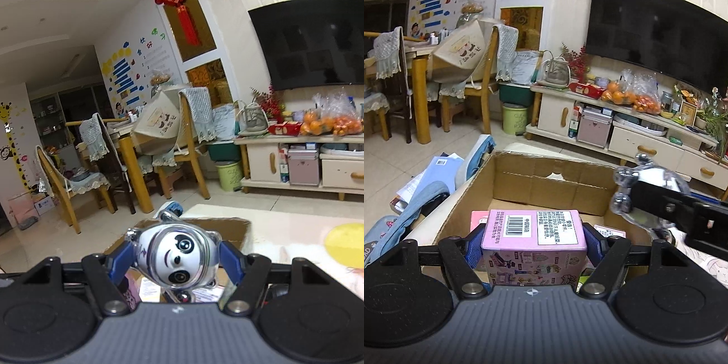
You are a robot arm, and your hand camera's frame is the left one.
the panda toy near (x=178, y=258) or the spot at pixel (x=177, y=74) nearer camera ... the panda toy near (x=178, y=258)
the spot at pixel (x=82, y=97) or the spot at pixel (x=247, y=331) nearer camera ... the spot at pixel (x=247, y=331)
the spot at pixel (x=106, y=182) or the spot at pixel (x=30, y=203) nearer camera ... the spot at pixel (x=106, y=182)
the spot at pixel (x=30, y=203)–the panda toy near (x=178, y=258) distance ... 3.16 m
